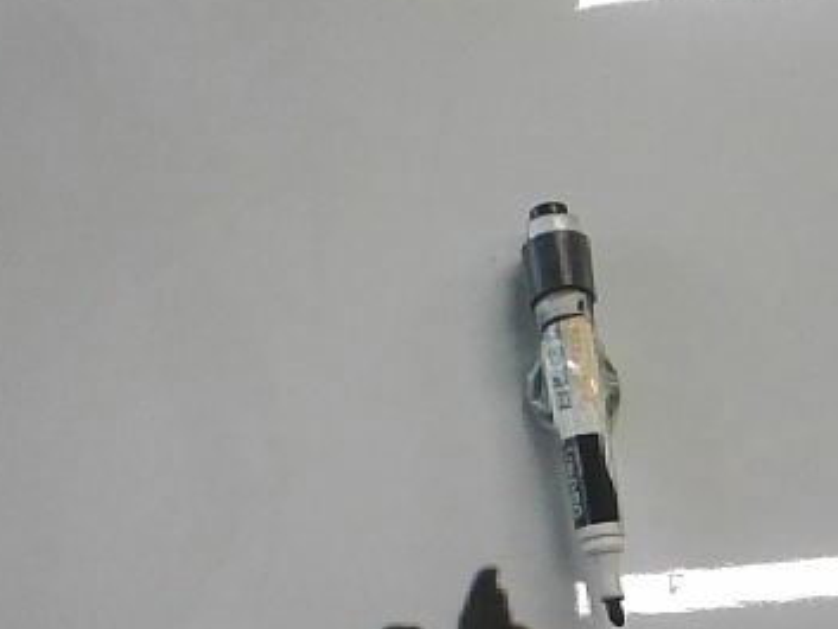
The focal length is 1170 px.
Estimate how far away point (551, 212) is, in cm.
36.3
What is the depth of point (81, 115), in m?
0.396
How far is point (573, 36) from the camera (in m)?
0.397
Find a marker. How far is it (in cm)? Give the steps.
Location: (561, 281)
Edge pixels: (546, 202), (619, 625)
Apparent size = √((619 - 546)² + (625 - 202)²) = 429 px
Actual size ≈ 13.2 cm
Depth = focal length × actual size / apparent size = 1170 × 13.2 / 429 = 36.0 cm
